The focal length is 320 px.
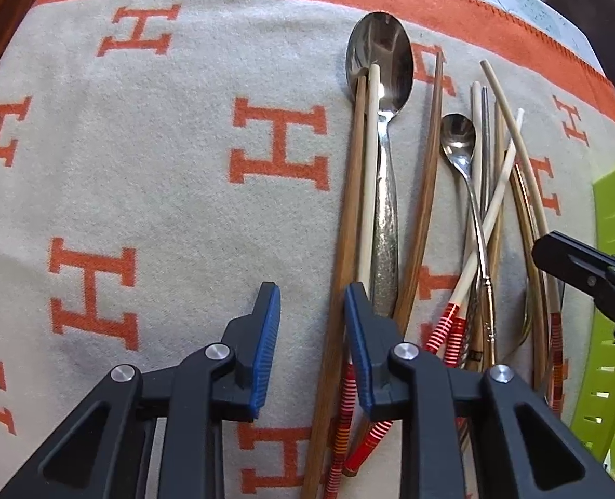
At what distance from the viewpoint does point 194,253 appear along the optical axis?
0.129 meters

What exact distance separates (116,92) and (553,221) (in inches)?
11.09

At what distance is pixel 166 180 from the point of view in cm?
13.0

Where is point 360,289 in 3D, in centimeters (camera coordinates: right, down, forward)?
(1.9, 1.5, 11.7)

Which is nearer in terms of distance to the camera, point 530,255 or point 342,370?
point 342,370

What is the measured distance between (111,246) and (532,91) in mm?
305

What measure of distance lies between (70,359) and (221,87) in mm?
151

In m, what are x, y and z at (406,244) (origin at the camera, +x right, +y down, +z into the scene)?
(0.048, -0.002, 0.149)

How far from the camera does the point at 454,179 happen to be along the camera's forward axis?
15.9 centimetres

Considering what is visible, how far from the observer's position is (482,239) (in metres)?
0.146

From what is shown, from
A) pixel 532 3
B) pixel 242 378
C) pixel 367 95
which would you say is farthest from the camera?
pixel 532 3

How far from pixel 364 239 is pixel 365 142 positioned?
0.155ft

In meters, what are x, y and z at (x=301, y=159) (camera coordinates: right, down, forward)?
(-0.003, -0.041, 0.143)

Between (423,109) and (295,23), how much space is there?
0.298ft

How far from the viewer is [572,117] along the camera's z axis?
0.199 meters

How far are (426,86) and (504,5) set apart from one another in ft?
0.692

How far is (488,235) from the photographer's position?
147 mm

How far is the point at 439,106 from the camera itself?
15.9 centimetres

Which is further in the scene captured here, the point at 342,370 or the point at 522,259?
the point at 522,259

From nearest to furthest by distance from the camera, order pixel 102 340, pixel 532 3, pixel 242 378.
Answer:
pixel 242 378, pixel 102 340, pixel 532 3

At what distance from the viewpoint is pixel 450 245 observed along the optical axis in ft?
0.504

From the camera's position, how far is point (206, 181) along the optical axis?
134 mm

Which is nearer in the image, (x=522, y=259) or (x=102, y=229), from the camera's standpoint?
(x=102, y=229)
